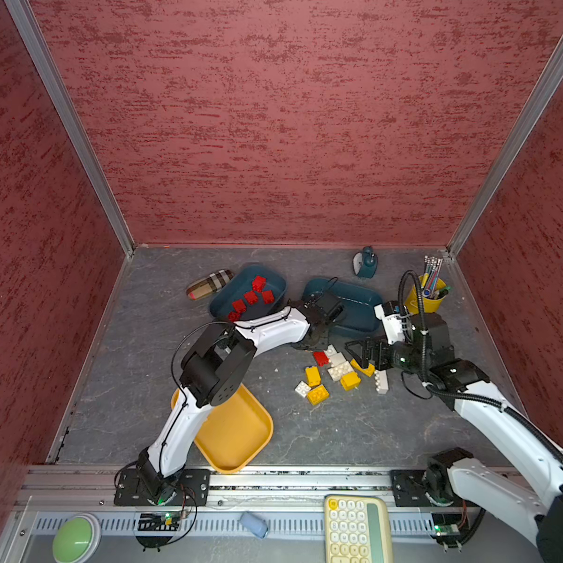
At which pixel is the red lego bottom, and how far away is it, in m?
(259, 283), 1.098 m
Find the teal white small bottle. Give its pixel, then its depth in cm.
(365, 262), 110.3 cm
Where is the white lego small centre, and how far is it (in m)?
(302, 388), 0.895 m
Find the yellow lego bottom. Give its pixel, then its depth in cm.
(317, 395), 88.8 cm
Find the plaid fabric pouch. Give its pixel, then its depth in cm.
(209, 284), 109.6 cm
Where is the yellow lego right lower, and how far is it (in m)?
(351, 380), 0.899 m
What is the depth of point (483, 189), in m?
1.07
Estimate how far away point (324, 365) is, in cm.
94.4
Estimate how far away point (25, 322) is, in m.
0.76
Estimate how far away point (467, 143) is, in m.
0.98
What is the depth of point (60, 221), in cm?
89.6
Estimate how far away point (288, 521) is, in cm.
71.5
